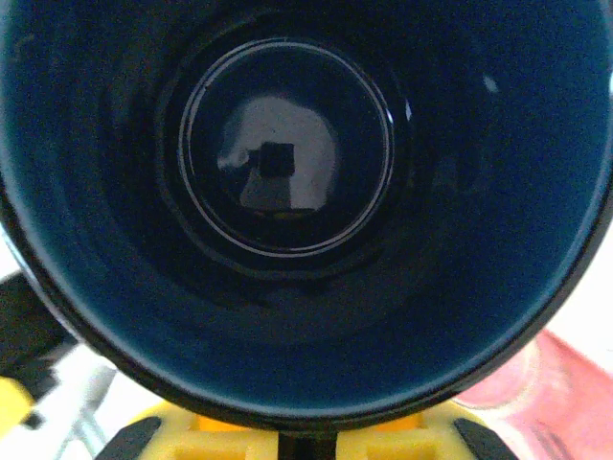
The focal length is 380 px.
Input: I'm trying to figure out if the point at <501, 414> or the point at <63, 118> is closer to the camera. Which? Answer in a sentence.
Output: From the camera's viewpoint, the closer of the point at <501, 414> and the point at <63, 118> is the point at <63, 118>.
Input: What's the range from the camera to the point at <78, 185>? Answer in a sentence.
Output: Along the camera's viewing axis, the point at <78, 185> is 6.8 cm out.
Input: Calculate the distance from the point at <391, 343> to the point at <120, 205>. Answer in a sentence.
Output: In the real scene, the point at <391, 343> and the point at <120, 205> are separated by 6.1 cm, point to point.
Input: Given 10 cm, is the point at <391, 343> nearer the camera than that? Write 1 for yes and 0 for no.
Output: 1
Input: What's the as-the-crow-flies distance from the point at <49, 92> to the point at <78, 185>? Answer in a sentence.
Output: Measured point to point, the point at <49, 92> and the point at <78, 185> are 1.6 cm apart.
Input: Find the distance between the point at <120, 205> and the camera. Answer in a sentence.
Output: The image puts the point at <120, 205> at a depth of 7.9 cm.
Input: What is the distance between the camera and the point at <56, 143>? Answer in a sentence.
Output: In this image, the depth of the point at <56, 143> is roughly 6.5 cm.
